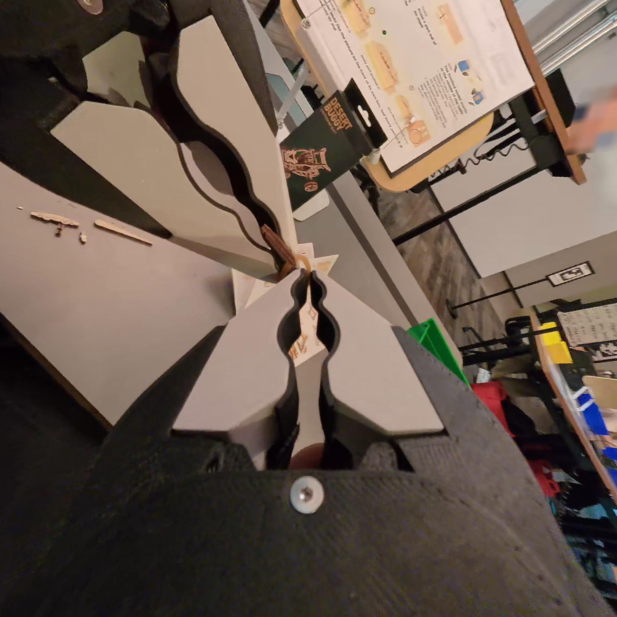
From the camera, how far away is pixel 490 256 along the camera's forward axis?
4423mm

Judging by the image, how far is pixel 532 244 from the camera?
409.0cm

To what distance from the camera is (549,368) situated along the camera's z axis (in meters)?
1.941

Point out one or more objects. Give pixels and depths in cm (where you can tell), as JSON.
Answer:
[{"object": "instruction sheet", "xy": [308, 330]}, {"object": "grey table", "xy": [100, 308], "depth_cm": 26.1}, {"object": "tan ring", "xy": [303, 264]}, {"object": "black model box", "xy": [323, 144], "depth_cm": 40.5}, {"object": "brown strip", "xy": [275, 243], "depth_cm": 12.5}]

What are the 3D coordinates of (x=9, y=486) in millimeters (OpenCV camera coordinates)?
(-209, 124, 203)

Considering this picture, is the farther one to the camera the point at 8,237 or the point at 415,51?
the point at 415,51

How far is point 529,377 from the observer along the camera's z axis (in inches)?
101.78

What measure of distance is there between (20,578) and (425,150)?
0.630 m

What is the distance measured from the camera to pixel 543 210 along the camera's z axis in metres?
3.788

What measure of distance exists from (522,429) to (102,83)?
3.102 m

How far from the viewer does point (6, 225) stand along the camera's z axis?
23.2cm

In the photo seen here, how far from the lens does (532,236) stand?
4017 mm

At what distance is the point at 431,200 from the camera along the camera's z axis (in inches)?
164.47

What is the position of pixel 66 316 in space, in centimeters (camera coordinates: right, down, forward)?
(-20.6, 0.7, 24.2)

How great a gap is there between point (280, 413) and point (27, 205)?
318 mm

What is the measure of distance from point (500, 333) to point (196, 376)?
5501 mm

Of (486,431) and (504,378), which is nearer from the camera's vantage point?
(486,431)

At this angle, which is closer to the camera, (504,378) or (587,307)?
(587,307)
